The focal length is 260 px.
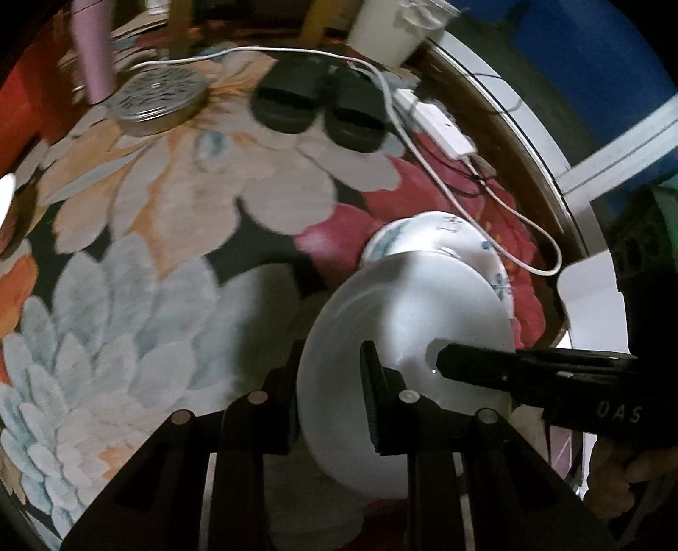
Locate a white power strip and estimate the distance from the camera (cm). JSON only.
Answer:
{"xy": [436, 123], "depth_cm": 40.0}

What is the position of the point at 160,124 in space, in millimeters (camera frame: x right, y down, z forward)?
(-215, -192, 219)

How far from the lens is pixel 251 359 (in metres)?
0.209

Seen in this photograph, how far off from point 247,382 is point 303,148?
272mm

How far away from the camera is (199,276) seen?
0.695 feet

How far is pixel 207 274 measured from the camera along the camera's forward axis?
21.5 centimetres

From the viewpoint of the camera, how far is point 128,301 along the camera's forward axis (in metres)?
0.179

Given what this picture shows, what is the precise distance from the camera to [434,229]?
0.269 metres

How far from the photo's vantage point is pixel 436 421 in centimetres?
6.3

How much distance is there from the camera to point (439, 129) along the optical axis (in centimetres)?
39.5

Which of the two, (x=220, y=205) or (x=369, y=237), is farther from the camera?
(x=369, y=237)

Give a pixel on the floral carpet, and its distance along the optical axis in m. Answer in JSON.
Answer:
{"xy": [169, 254], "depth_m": 0.205}

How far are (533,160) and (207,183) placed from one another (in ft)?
2.075

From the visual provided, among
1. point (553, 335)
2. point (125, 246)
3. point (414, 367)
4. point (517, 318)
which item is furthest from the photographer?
point (553, 335)

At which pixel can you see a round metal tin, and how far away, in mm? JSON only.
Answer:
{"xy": [156, 98], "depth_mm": 201}

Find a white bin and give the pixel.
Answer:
[393,30]

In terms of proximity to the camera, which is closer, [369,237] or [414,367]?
[414,367]

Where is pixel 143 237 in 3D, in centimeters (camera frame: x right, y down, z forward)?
(-18.7, -4.3, 19.8)

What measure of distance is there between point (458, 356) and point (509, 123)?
627mm

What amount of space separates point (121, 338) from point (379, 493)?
9.00 inches

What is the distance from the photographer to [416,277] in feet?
0.379

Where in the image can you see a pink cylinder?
(93, 51)
